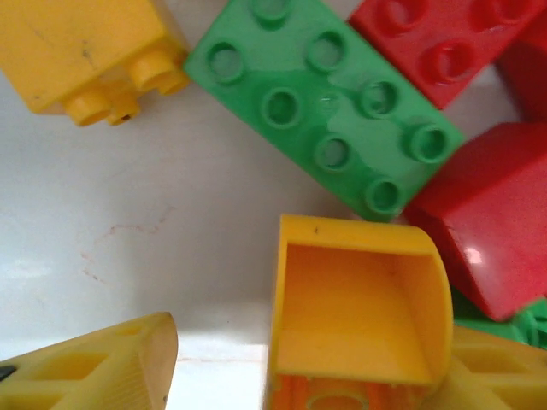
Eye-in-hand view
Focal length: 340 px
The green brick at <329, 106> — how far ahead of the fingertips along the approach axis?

Around 1.1 centimeters

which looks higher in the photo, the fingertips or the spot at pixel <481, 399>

The fingertips

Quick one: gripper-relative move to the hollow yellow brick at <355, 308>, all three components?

1.6 centimeters right; 2.1 centimeters up; 1.4 centimeters back

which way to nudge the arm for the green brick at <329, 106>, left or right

Right

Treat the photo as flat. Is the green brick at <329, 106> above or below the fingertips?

Above

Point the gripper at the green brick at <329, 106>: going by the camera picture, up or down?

Up

